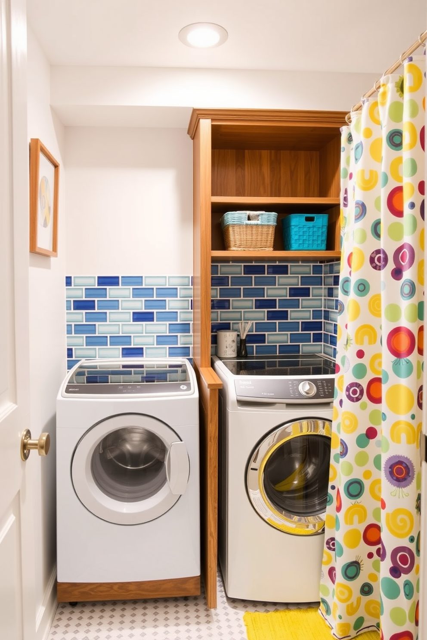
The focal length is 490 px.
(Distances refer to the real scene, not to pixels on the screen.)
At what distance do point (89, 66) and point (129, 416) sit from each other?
1.62 m

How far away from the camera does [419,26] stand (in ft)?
6.38

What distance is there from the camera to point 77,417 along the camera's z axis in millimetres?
2031

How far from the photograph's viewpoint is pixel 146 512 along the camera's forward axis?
6.73 feet

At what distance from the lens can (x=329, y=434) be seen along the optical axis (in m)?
2.09

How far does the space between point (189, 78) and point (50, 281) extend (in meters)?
1.16

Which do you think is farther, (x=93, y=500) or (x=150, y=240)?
(x=150, y=240)

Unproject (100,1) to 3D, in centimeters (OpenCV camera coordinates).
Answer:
(-41, -114, 175)

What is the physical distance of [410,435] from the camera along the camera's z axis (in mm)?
1547

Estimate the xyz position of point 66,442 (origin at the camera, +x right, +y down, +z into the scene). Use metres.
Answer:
(-0.61, 0.51, 2.04)

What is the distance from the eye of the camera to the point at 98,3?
5.79 ft

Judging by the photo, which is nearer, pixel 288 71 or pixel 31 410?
pixel 31 410

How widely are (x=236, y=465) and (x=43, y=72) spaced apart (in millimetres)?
1886

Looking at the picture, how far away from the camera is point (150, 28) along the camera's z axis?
193cm

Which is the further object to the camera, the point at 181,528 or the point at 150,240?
the point at 150,240

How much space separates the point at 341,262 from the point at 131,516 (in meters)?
1.37

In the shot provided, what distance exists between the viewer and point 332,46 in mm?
2105

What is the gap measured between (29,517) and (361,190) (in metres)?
1.49

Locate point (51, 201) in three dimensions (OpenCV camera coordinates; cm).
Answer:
(-72, -53, 216)

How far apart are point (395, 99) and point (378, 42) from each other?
665mm

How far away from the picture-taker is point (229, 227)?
2365 millimetres
